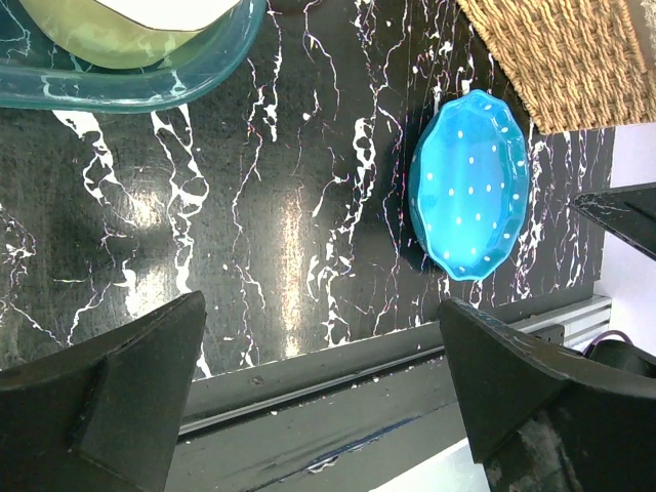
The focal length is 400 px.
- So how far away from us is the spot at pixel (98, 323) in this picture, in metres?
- It's roughly 0.244 m from the lens.
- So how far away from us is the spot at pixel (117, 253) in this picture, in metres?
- It's roughly 0.246 m from the lens.
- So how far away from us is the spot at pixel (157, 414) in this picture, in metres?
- It's roughly 0.104 m from the lens.
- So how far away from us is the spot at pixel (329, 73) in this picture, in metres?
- It's roughly 0.322 m from the lens.
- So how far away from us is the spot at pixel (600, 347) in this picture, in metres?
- It's roughly 0.480 m from the lens.
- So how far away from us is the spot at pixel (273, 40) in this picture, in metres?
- It's roughly 0.290 m from the lens.
